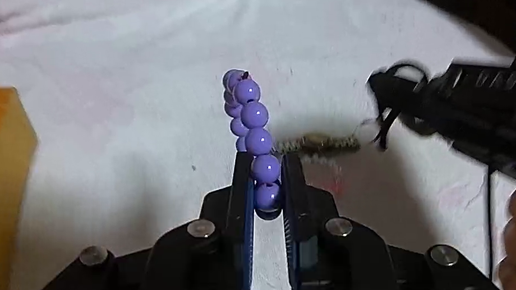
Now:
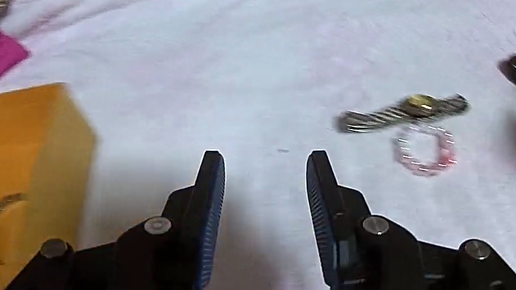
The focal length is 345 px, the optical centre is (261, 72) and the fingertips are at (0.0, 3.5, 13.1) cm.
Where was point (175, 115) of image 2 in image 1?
[105, 129]
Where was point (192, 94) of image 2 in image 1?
[121, 112]
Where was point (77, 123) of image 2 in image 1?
[23, 125]
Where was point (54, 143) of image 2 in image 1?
[2, 141]
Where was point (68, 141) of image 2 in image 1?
[14, 140]
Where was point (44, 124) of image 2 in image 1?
out of view
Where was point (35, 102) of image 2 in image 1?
out of view
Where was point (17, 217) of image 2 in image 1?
out of view
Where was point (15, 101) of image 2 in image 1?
out of view
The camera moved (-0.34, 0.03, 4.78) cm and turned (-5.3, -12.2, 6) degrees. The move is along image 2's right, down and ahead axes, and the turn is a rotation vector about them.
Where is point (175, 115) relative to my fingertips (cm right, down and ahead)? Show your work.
Match in image 1: (105, 129)
Lens distortion: too large to triangulate
Depth by eye ≈ 28.4 cm
Right of the camera ≈ -7.3 cm
Down from the camera ≈ 3.6 cm
From the fingertips = (right, down, depth) - fingertips = (-7.3, 3.6, 28.4) - (0.0, 3.5, 13.1) = (-7.3, 0.1, 15.3) cm
Between the fingers? no
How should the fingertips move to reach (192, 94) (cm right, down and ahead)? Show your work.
Match in image 1: (121, 112)
Lens distortion: too large to triangulate
Depth by eye ≈ 30.4 cm
Right of the camera = (x - centre x) · depth / focal length = (192 - 261) · 30.4 / 345 = -6.1 cm
Down from the camera = (y - centre y) · depth / focal length = (94 - 72) · 30.4 / 345 = 1.9 cm
From the fingertips = (right, down, depth) - fingertips = (-6.1, 1.9, 30.4) - (0.0, 3.5, 13.1) = (-6.1, -1.6, 17.3) cm
Between the fingers? no
